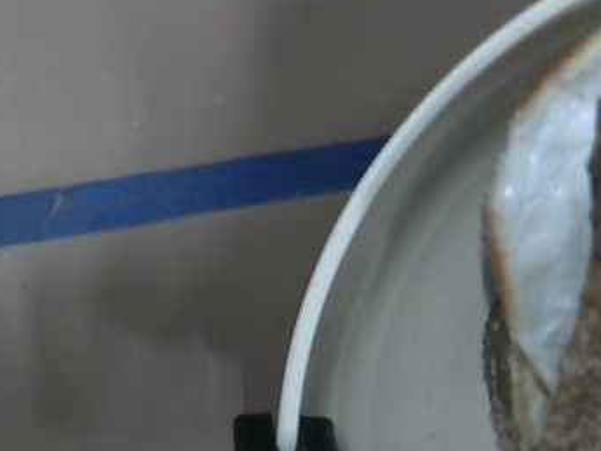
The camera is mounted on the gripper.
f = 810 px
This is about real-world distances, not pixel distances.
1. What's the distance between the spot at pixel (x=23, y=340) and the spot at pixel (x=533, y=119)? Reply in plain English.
Measured point to point, the spot at pixel (x=23, y=340) and the spot at pixel (x=533, y=119) are 103 millimeters apart.
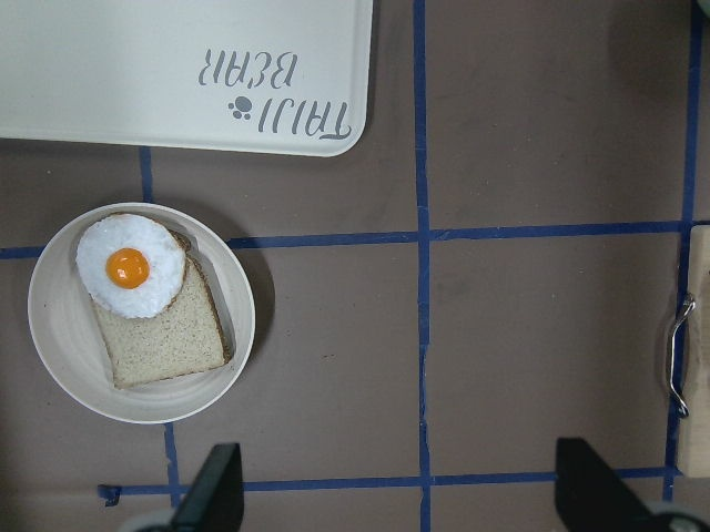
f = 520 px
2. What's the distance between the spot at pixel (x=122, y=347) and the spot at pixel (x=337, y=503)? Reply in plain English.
Measured point to point, the spot at pixel (x=122, y=347) and the spot at pixel (x=337, y=503) are 252 millimeters apart.
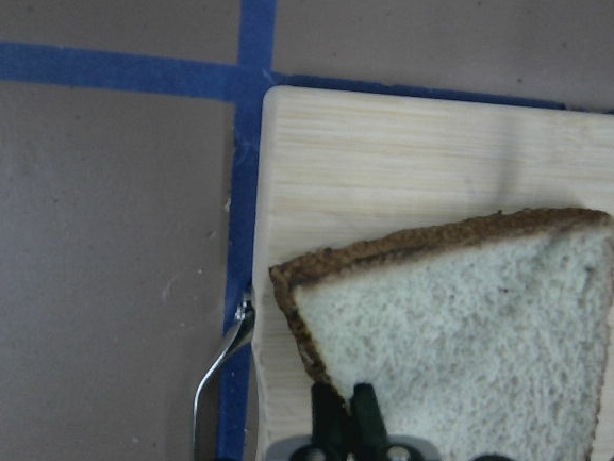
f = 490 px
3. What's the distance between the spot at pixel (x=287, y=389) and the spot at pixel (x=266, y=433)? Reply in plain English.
Measured point to point, the spot at pixel (x=287, y=389) and the spot at pixel (x=266, y=433) are 18 millimeters apart.
